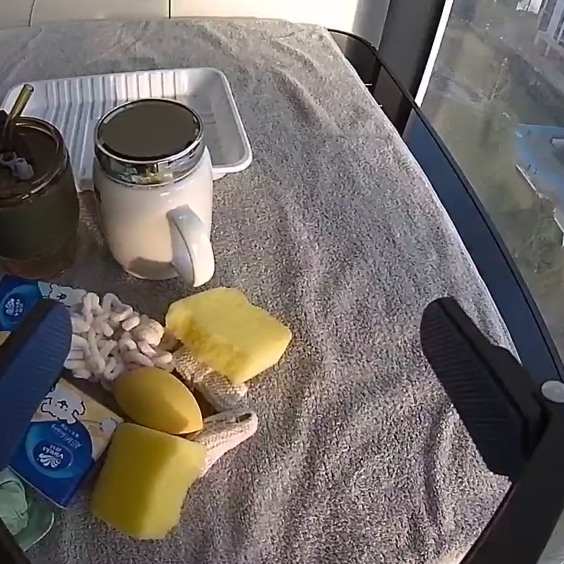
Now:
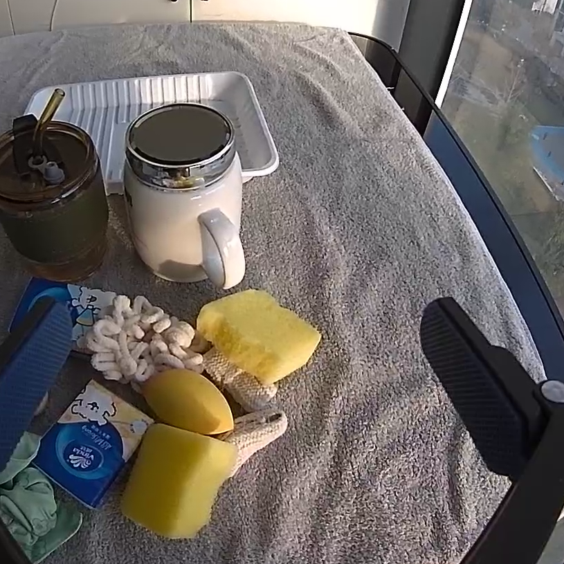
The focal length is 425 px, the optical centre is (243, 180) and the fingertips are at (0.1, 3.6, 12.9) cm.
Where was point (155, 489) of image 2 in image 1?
[125, 489]
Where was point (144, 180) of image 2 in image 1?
[113, 177]
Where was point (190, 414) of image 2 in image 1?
[159, 413]
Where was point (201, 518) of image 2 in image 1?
[171, 518]
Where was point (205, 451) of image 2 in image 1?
[174, 451]
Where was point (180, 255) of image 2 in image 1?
[150, 252]
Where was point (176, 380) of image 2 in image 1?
[145, 379]
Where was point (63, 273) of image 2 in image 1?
[34, 269]
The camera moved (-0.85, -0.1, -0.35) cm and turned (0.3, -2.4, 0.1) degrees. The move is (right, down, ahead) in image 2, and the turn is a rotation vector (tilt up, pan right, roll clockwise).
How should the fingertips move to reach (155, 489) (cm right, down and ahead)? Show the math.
Match in image 1: (125, 489)
Lens distortion: too large to triangulate
Depth by eye ~ 18.1 cm
Right of the camera ~ -4.7 cm
Down from the camera ~ 16.7 cm
Offset = (right, down, depth) - fingertips = (-4.7, 16.7, 18.1) - (0.1, 3.6, 12.9) = (-4.8, 13.1, 5.2) cm
Between the fingers? no
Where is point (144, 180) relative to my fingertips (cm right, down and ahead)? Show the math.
Match in image 1: (113, 177)
Lens distortion: too large to triangulate
Depth by eye ~ 27.5 cm
Right of the camera ~ -6.6 cm
Down from the camera ~ 0.0 cm
Offset = (right, down, depth) - fingertips = (-6.6, 0.0, 27.5) - (0.1, 3.6, 12.9) = (-6.7, -3.6, 14.6) cm
Between the fingers? no
